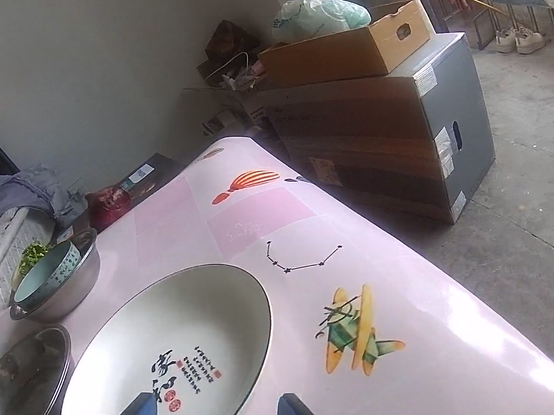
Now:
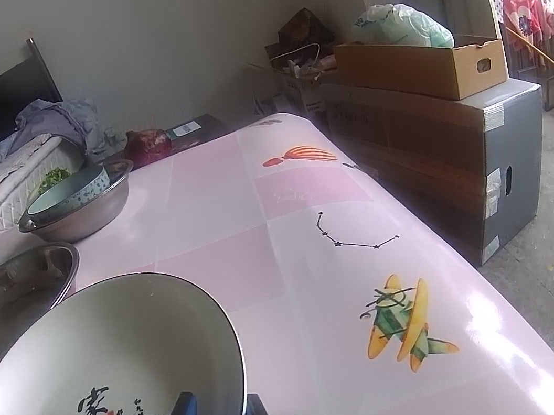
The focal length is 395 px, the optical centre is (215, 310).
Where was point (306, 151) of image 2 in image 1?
[249, 177]
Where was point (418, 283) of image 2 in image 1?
[363, 290]
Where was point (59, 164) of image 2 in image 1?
[32, 234]
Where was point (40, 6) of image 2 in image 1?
out of view
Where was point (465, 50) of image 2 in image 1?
[381, 23]
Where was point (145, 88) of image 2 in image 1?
[94, 138]
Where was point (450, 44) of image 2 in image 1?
[366, 21]
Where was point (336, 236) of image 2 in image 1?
[284, 263]
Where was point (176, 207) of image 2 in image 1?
[145, 264]
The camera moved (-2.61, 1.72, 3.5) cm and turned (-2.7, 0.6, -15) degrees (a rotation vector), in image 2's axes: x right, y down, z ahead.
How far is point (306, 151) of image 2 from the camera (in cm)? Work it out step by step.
Match in image 1: (249, 177)
Lens distortion: too large to triangulate
Estimated depth ≈ 44.2 cm
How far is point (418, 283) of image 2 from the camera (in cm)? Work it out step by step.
Match in image 1: (363, 290)
Lens distortion: too large to triangulate
Estimated depth ≈ 22.0 cm
